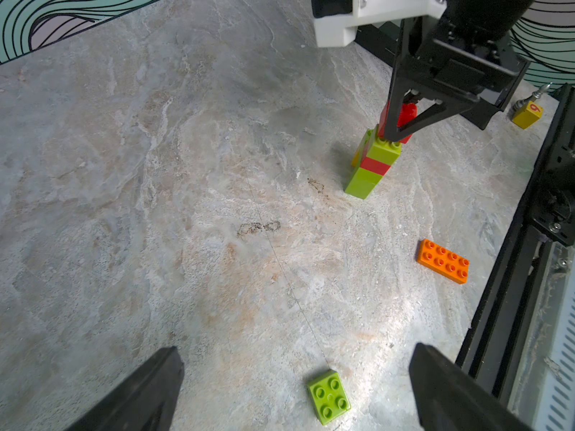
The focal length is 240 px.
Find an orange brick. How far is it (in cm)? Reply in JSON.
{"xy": [436, 258], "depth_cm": 31.8}
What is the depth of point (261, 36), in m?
0.454
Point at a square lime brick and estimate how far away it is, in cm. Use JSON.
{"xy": [331, 403], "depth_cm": 24.3}
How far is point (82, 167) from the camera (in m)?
0.309
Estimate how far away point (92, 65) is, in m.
0.374
